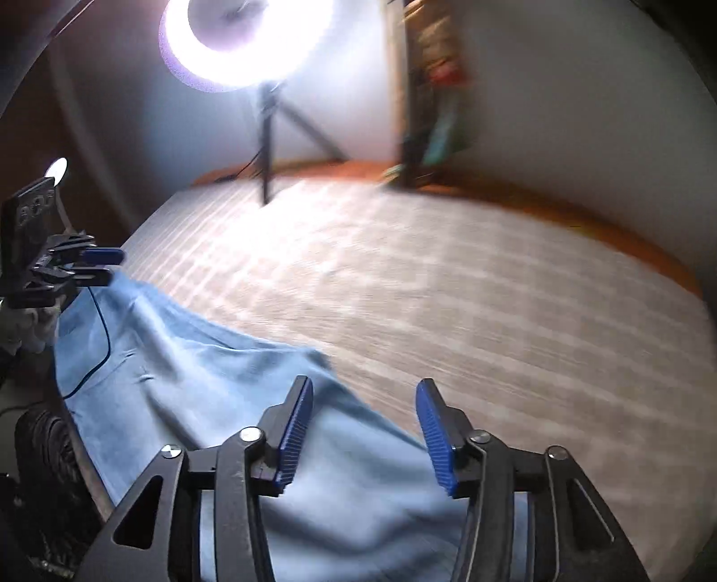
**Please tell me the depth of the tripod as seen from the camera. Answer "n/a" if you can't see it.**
33.6 cm

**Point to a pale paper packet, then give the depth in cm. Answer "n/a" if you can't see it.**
n/a

